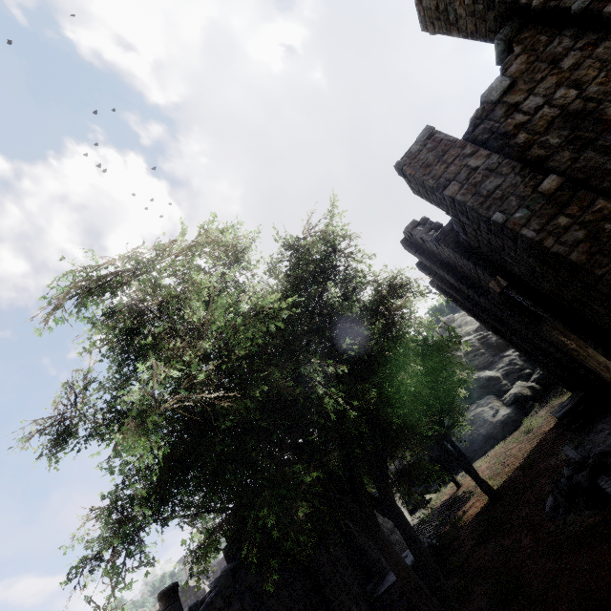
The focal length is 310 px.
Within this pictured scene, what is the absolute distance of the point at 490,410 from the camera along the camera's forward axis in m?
29.0

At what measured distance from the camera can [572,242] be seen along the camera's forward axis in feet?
19.7

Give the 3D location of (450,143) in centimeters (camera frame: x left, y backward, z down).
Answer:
(-370, -782, -414)

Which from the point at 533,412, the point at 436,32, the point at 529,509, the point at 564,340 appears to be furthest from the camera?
the point at 533,412

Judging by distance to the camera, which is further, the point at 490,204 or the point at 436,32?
the point at 436,32

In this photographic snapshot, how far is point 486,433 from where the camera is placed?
90.9 feet

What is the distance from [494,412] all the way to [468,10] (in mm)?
29840

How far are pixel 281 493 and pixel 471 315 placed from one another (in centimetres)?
2307

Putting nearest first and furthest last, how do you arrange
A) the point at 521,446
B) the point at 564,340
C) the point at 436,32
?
the point at 564,340
the point at 436,32
the point at 521,446

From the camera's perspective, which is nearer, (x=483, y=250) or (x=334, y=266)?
(x=334, y=266)

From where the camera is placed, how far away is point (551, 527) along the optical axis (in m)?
10.4

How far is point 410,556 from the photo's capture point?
12805mm

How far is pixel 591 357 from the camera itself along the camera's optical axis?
16.2ft

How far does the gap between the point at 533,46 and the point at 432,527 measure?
79.0ft

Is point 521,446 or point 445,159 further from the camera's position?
point 521,446

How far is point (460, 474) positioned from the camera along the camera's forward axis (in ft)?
87.6

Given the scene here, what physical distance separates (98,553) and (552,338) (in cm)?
840

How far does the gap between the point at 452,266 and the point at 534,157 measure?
9833mm

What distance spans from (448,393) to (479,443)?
13151 millimetres

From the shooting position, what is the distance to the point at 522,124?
7.23 metres

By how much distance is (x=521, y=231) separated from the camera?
6.51 metres

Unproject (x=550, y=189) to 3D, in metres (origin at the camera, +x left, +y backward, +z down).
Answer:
(-5.08, -6.34, -2.41)

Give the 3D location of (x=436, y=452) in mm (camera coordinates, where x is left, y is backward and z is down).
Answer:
(-13844, -32219, 15556)
